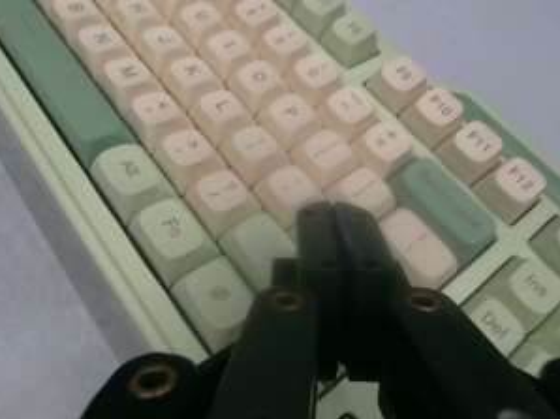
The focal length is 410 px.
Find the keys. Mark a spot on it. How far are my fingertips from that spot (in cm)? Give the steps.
Where the fingertips would meet: at (330, 249), depth: about 11.2 cm
Keys: at (295, 123), depth: about 13.9 cm
Forward = object depth - fingertip depth = 13.9 - 11.2 = 2.7 cm
Right of the fingertips: about -0.9 cm
Down from the fingertips: about -4.1 cm
Total distance = sqrt(forward^2 + right^2 + down^2) = sqrt(2.7^2 + (-0.9)^2 + (-4.1)^2) = 5.0 cm
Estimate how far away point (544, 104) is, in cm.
22.8
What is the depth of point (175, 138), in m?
0.128
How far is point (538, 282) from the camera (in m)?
0.121
